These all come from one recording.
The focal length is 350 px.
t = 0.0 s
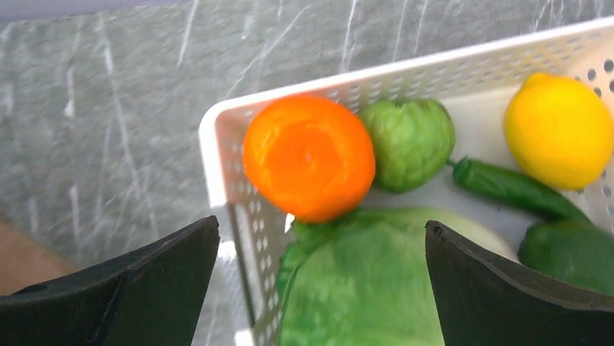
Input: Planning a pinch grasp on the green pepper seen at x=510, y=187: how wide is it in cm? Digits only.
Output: 2.6
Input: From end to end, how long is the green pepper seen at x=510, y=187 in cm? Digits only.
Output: 10.3
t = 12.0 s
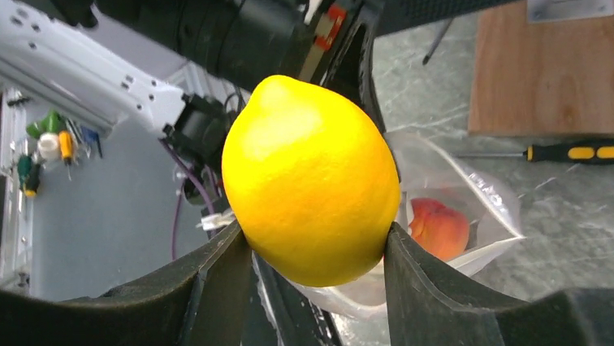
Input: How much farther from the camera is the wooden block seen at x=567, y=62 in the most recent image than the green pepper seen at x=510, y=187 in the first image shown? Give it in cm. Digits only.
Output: 17.8
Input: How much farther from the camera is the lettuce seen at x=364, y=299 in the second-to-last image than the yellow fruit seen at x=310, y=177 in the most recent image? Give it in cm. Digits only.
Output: 8.1
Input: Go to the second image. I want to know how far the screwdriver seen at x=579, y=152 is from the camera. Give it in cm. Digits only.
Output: 39.0
